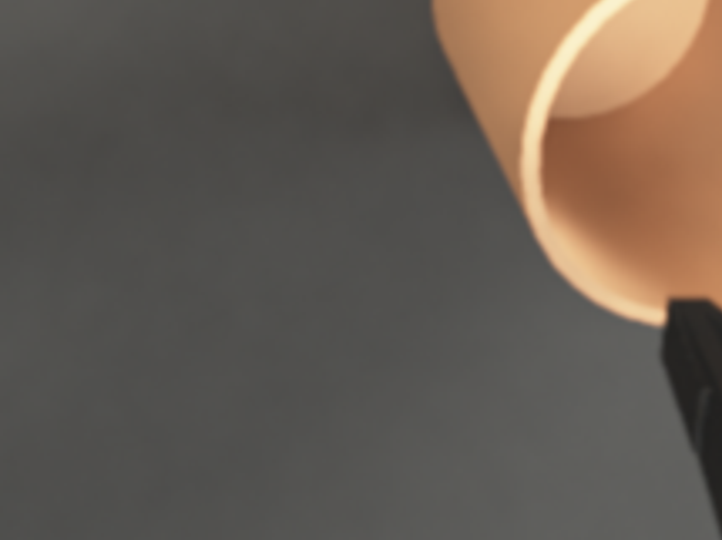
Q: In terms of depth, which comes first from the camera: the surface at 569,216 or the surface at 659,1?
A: surface at 569,216
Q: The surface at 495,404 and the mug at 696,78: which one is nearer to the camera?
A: mug at 696,78
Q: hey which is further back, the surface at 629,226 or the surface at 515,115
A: surface at 629,226
